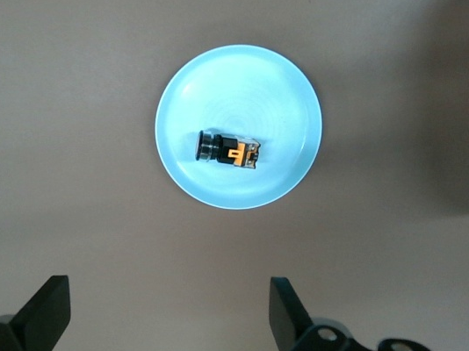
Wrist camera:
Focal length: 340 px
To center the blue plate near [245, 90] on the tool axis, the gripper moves 7.2 centimeters right and 12.9 centimeters up.
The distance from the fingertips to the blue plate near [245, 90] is 27.6 centimeters.
